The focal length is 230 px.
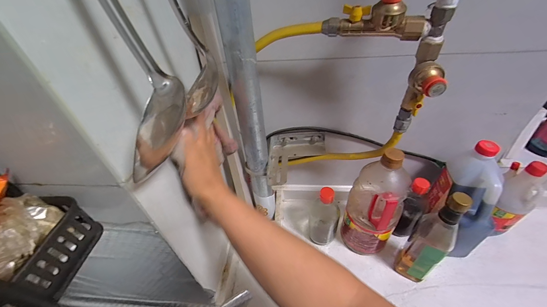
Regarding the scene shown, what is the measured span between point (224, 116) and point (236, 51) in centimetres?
13.4

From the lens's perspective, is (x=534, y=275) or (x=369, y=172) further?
(x=534, y=275)

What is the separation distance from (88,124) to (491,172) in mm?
636

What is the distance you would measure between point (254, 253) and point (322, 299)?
0.092 meters

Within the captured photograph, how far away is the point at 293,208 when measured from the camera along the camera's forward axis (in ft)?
2.273

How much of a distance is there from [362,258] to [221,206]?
0.431m

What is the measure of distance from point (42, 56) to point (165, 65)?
0.148 meters

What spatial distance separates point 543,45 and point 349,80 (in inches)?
11.31

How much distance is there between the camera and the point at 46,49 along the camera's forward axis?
15.4 cm

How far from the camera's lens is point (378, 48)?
16.94 inches

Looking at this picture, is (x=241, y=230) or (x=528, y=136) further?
(x=528, y=136)

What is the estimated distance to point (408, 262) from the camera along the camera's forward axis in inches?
20.38

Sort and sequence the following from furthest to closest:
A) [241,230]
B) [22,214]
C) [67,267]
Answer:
[241,230] > [67,267] > [22,214]

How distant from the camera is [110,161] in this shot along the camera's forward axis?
20.6 centimetres

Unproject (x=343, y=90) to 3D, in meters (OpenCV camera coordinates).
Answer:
(0.148, -0.135, 0.487)

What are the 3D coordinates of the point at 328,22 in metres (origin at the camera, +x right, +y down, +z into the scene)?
(0.082, -0.195, 0.343)

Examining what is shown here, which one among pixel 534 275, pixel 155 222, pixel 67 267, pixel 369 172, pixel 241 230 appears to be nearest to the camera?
pixel 67 267

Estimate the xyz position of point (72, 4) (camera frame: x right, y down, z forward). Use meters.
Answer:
(-0.150, -0.112, 0.172)

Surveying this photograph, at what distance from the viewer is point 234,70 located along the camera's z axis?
36.1cm

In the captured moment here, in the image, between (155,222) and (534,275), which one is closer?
(155,222)

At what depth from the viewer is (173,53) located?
0.314m

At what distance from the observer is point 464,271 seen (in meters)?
0.538

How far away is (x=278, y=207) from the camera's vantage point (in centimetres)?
64.1
